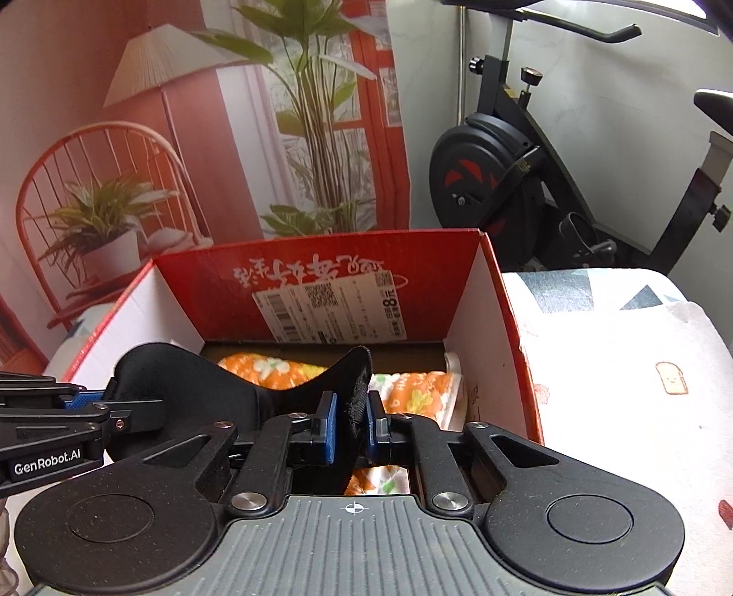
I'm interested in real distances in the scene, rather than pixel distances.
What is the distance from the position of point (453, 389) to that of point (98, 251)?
730 mm

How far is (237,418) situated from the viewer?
20.5 centimetres

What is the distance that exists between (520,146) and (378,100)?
0.373m

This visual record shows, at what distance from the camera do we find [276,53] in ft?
1.672

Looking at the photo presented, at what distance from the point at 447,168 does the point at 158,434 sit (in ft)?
3.544

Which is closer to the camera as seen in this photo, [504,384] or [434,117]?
[504,384]

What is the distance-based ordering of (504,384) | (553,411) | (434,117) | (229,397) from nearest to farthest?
(504,384) < (229,397) < (553,411) < (434,117)

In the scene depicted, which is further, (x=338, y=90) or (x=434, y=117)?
(x=434, y=117)

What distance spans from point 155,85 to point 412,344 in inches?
25.04

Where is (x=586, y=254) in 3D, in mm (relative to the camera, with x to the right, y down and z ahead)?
(418, -118, 493)

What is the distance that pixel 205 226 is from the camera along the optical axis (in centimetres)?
67.6

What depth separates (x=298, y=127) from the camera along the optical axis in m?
0.629

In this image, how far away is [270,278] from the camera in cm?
29.5

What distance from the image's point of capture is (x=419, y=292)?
0.281m

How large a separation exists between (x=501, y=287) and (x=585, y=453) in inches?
6.67

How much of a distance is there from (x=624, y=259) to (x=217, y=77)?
3.045 feet

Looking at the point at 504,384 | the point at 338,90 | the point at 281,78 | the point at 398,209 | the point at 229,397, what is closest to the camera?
the point at 504,384

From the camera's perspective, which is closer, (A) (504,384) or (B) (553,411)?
(A) (504,384)

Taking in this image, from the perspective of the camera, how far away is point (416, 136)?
107.1cm

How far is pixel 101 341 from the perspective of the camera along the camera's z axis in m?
0.231

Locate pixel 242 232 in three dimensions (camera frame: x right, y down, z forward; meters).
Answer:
(-0.241, -0.197, 0.722)

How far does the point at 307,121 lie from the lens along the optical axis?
627mm

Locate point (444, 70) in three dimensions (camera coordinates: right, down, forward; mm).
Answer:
(341, -903, 958)
